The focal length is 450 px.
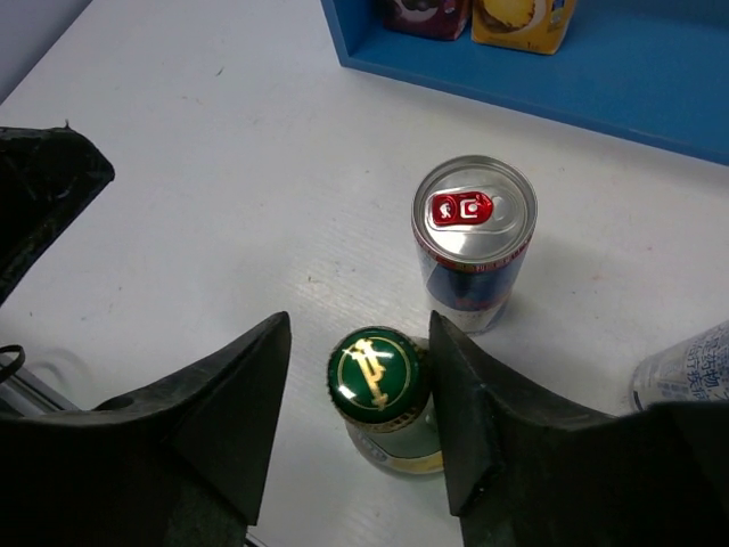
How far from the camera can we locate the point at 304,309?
1.074ft

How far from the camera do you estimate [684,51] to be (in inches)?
13.18

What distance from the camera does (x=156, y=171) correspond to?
401 millimetres

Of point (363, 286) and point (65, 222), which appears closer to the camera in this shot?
point (65, 222)

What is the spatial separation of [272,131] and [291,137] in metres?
0.019

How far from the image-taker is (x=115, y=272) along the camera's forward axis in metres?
0.369

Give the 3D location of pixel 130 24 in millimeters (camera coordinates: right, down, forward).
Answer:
(-267, -271, 485)

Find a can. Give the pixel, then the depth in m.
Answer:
(473, 242), 0.183 m

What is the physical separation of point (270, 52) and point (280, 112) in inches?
3.00

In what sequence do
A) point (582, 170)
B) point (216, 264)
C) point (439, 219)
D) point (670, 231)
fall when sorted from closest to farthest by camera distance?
point (439, 219), point (670, 231), point (582, 170), point (216, 264)

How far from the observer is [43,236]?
0.095 meters

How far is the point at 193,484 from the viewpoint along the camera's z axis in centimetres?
7.1

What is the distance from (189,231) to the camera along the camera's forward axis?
371mm

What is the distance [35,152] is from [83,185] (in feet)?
0.037

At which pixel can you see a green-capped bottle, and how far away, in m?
(381, 372), 0.113 m

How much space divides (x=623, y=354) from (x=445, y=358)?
21.8cm

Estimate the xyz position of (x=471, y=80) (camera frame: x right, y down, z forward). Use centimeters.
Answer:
(7.9, -15.5, 36.1)

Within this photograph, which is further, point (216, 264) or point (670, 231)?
point (216, 264)

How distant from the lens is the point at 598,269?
300mm
